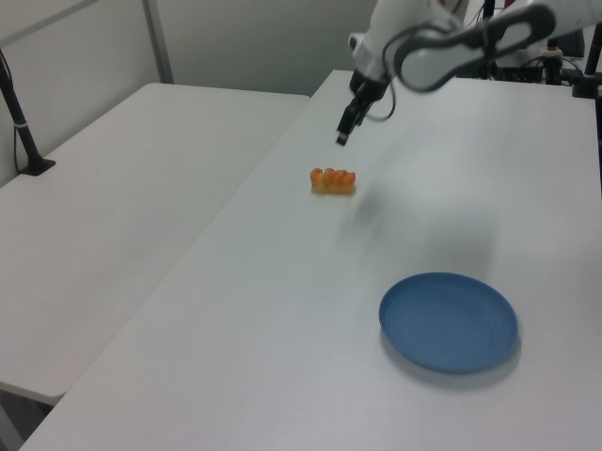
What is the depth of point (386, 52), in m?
1.061
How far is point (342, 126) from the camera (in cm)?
117.9
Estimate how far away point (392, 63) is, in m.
1.078
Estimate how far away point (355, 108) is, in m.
1.147
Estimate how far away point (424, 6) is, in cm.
100.0
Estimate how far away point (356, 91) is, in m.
1.145
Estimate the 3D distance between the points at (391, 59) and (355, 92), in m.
0.105
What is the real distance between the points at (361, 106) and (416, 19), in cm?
20.8
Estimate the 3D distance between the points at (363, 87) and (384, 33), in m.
0.124
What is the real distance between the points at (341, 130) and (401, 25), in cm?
24.0
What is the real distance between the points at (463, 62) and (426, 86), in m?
0.071
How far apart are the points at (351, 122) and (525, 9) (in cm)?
38.8
